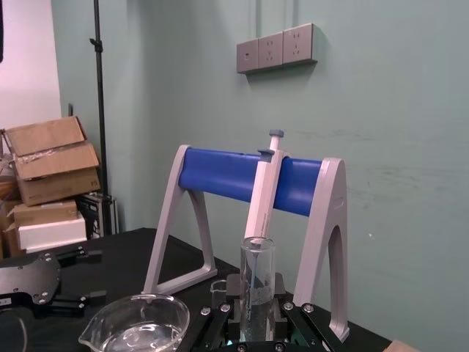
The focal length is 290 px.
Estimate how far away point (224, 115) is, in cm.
101.7
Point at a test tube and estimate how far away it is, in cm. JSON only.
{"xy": [259, 326], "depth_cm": 14.5}
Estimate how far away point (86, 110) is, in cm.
198.6
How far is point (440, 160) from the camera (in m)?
0.589
